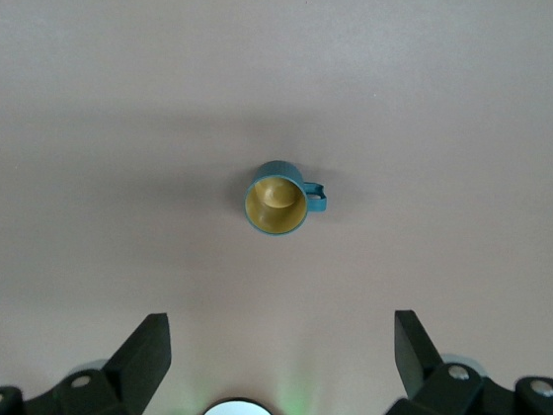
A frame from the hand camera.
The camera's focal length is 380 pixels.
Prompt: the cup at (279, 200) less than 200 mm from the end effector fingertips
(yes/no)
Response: no

